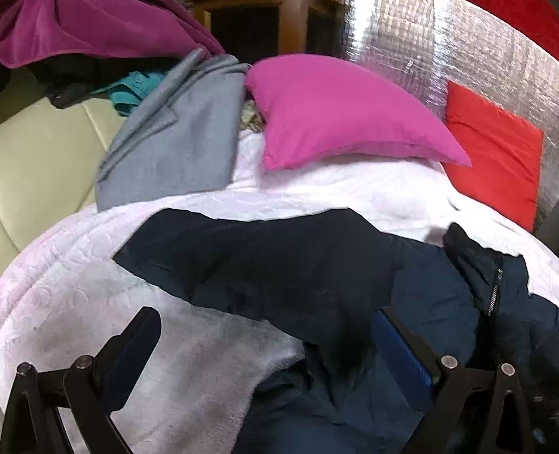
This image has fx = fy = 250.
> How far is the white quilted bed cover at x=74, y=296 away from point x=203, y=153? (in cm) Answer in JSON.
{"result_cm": 30.9}
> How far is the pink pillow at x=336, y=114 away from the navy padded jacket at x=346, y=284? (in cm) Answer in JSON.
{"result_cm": 24.1}
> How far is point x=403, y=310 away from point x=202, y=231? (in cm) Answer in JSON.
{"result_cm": 23.4}
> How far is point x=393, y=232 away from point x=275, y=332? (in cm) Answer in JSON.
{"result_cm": 24.4}
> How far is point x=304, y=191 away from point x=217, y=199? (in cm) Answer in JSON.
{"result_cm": 14.9}
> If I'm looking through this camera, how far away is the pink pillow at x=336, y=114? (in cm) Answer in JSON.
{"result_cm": 31.8}
